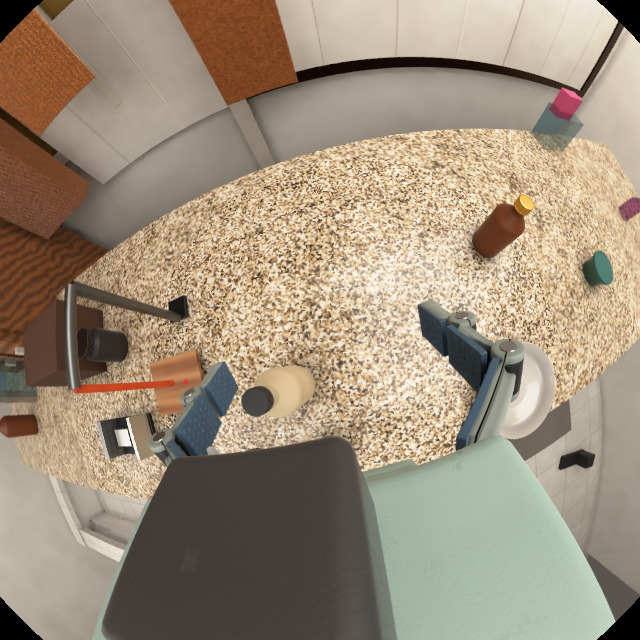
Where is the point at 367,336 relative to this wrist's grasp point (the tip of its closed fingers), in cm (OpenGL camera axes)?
(8.2, -0.9, -27.5)

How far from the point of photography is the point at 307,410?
0.440 meters

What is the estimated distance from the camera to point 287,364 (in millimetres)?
458

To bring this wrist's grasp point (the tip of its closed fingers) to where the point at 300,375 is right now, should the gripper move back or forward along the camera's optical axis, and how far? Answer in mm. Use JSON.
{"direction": "forward", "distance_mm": 193}

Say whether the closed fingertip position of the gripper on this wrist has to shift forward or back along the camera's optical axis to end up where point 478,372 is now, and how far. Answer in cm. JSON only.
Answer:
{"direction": "back", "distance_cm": 7.4}

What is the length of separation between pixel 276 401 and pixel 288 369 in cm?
6.5

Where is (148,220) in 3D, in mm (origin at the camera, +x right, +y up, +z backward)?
(-842, 489, -989)

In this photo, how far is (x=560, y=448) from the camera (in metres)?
1.019

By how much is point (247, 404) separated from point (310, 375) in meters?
0.183

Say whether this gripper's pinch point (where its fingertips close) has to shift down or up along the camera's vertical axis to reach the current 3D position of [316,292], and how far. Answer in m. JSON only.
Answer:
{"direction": "up", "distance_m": 0.071}

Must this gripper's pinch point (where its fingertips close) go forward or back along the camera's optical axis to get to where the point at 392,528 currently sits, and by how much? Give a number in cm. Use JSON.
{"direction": "back", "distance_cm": 14.0}

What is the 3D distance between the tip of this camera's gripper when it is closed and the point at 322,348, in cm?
28.4

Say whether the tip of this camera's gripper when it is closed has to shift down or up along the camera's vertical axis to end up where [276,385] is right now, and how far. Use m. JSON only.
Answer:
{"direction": "down", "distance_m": 0.061}

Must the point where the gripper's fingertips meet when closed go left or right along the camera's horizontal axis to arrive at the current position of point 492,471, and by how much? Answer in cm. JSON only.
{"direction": "right", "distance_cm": 3.0}

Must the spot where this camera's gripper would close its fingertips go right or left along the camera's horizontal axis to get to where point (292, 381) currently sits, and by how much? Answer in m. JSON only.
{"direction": "left", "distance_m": 0.037}

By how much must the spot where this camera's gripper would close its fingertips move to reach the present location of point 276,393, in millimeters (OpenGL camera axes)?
(-54, -68, -123)

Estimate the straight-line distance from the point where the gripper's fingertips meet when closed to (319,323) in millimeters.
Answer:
291

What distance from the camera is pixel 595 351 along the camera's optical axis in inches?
14.03

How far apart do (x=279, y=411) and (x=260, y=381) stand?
0.046m

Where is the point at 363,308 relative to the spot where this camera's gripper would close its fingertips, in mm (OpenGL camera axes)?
(77, 41, -283)
